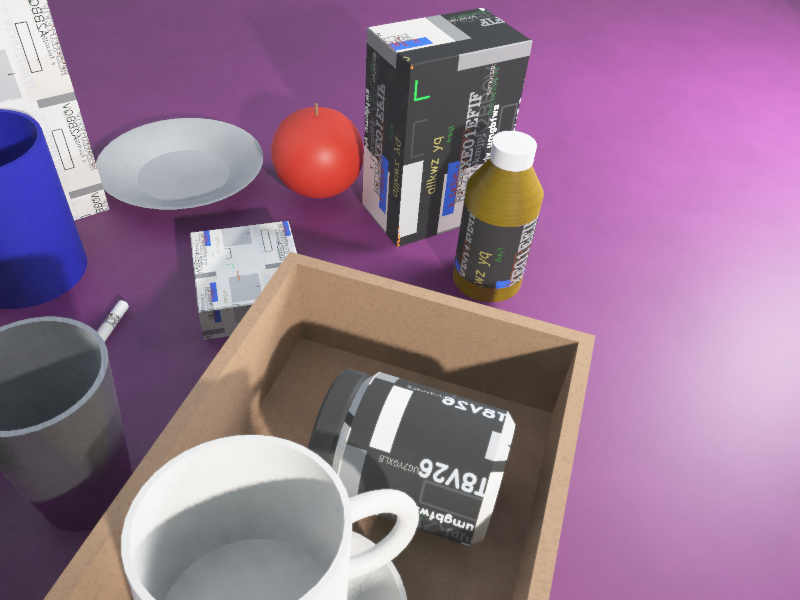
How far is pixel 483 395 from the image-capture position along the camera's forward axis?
1.512ft

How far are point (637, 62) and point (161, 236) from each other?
620 millimetres

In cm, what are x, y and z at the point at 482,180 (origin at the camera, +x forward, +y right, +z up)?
(47.3, 5.7, 8.3)

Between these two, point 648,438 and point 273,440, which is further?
point 648,438

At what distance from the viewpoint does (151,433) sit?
42.8 cm

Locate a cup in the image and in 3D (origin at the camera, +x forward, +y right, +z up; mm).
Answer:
(72, 444), at (320, -154, -68)

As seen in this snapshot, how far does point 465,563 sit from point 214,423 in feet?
0.53

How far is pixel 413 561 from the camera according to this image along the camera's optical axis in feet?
1.24

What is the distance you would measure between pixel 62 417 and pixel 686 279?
472mm

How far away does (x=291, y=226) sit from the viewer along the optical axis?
1.904 feet

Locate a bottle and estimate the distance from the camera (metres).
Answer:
[498,220], 0.474 metres

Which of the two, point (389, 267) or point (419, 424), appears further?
point (389, 267)

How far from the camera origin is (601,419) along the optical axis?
0.46m

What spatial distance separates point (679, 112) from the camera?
76.3 cm

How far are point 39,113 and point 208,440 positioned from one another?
293 millimetres

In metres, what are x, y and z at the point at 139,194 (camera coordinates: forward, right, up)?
(0.585, -0.224, 0.091)

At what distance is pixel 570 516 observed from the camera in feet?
1.33

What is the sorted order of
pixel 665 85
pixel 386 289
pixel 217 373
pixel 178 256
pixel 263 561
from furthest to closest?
pixel 665 85 → pixel 178 256 → pixel 386 289 → pixel 217 373 → pixel 263 561

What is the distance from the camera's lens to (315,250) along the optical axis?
1.838 feet
